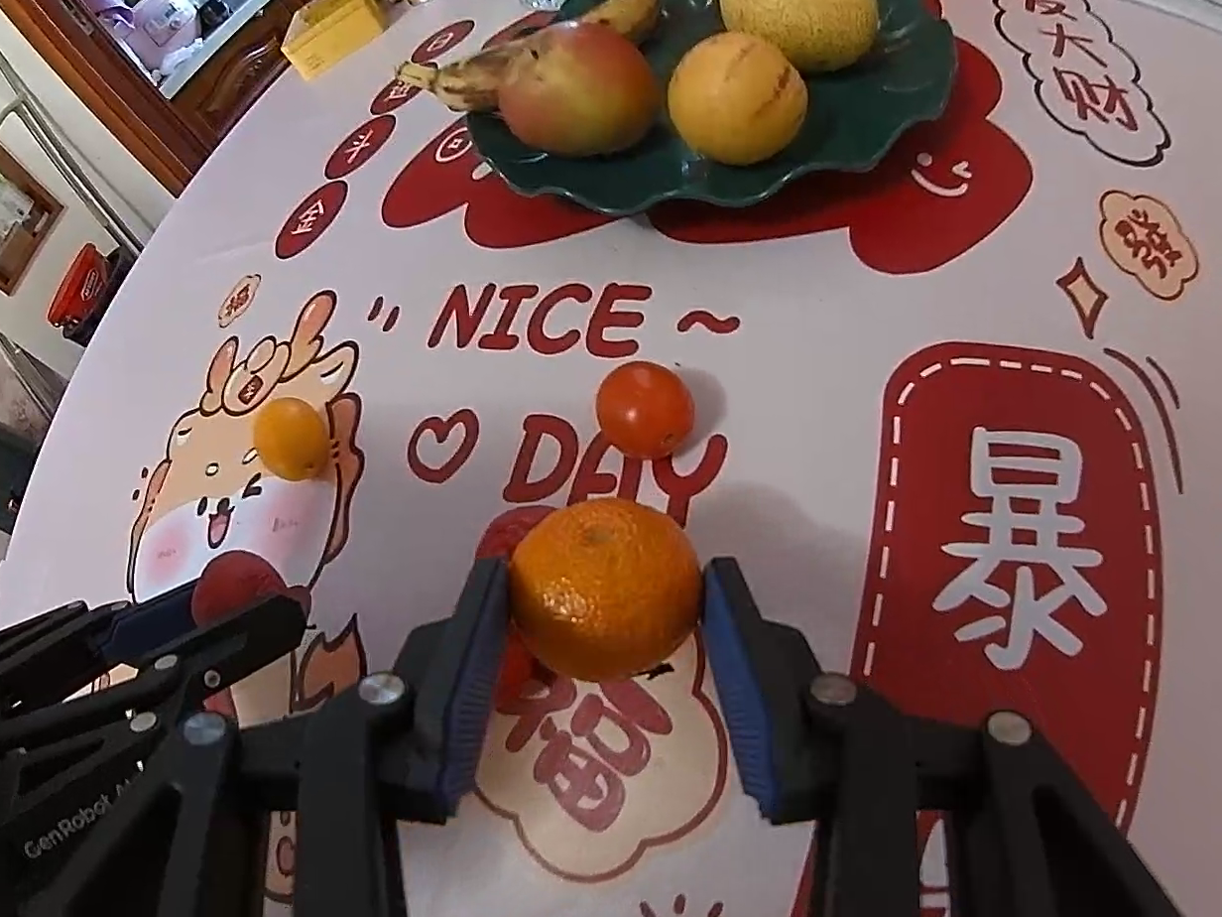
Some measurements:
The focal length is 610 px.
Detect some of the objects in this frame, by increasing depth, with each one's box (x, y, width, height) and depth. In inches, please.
round orange fruit: [509, 498, 192, 184]; 4.2 in
red tomato: [596, 361, 99, 98]; 6.7 in
round orange fruit: [252, 397, 80, 84]; 8.4 in

